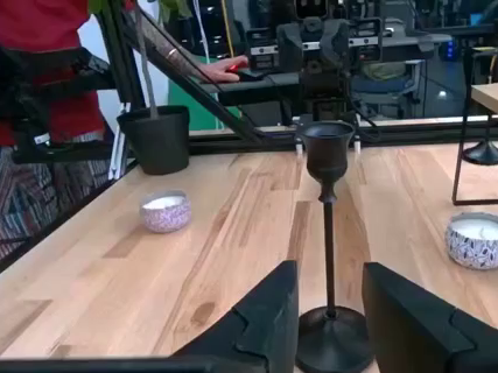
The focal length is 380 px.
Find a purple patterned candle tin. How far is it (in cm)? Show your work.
Position in the image: (166, 205)
Endpoints: (142, 216), (189, 208)
Apparent span = √((189 - 142)² + (216 - 208)²) = 48 px
Real span ≈ 5.6 cm
Depth = focal length · real span / apparent span = 380 · 5.6 / 48 = 44.3 cm
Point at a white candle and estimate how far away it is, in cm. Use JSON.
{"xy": [478, 227], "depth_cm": 37.3}
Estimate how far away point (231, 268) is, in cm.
39.4
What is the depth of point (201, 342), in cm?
6.2
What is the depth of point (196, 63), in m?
0.724
